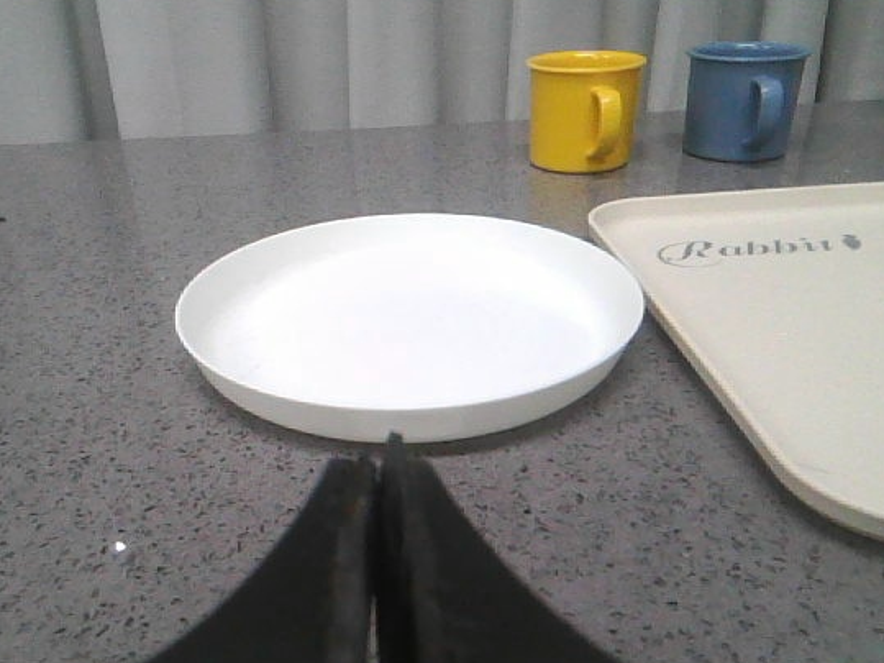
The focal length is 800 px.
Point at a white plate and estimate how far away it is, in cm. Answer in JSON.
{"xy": [412, 320], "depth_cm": 35.2}
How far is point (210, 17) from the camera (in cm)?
66.7
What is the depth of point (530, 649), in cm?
7.1
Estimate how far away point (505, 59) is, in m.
0.710
